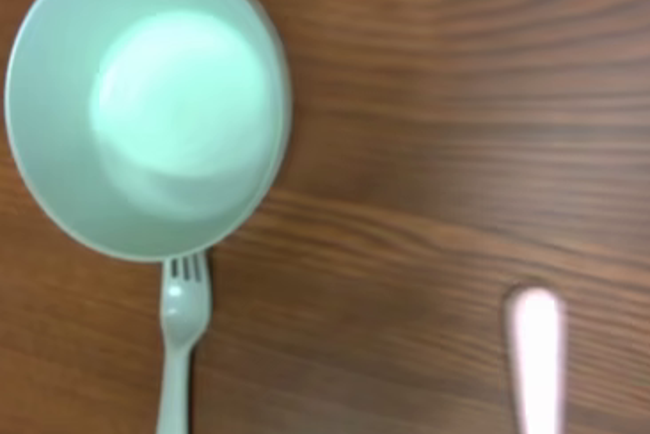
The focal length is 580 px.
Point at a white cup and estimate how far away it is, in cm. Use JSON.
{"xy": [146, 102], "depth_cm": 26.9}
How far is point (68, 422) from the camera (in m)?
0.311
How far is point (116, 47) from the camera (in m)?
0.264
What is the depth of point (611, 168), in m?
0.241
